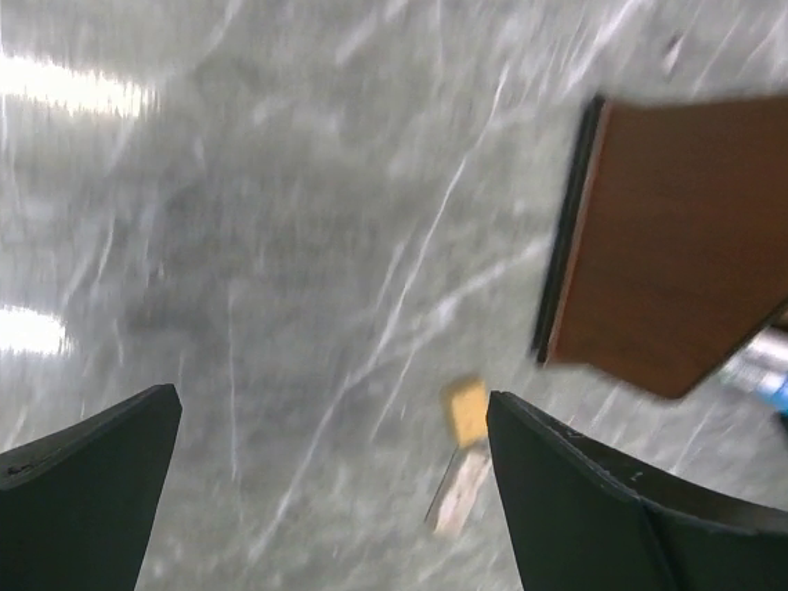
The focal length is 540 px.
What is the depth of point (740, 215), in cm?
20.9
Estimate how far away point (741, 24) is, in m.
0.31
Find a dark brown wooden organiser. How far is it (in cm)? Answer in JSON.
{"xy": [673, 266], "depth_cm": 23.3}
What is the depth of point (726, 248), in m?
0.21
